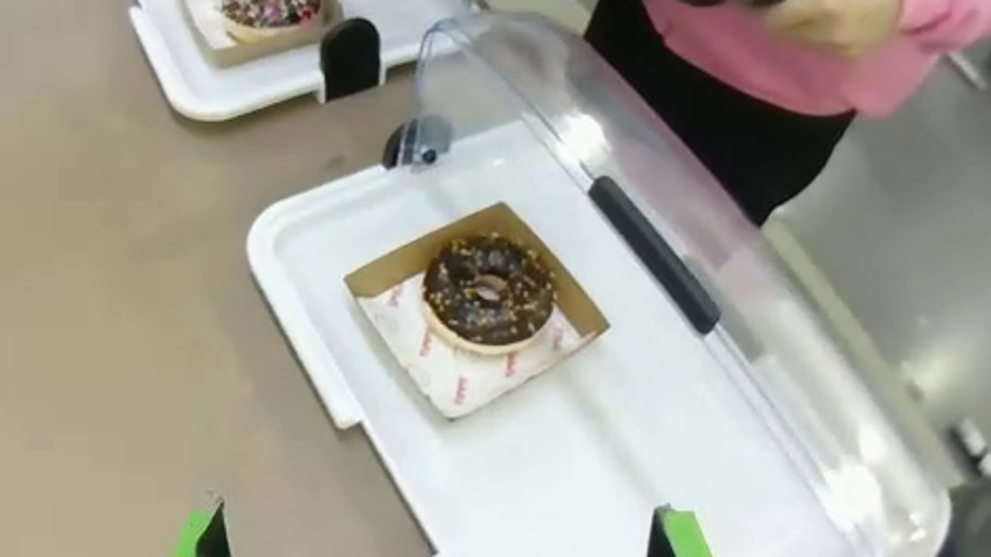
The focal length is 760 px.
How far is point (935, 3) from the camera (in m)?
0.43
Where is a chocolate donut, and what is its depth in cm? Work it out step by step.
Position in the image: (487, 285)
Opposite edges: (428, 267), (548, 321)
Size in the image = sqrt((548 - 428)**2 + (321 - 267)**2) = 132 px
True size ~ 9.2 cm
Distance = focal length * true size / size in the image = 760 * 9.2 / 132 = 53.0 cm
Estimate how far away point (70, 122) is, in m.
0.61
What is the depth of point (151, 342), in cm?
51.2
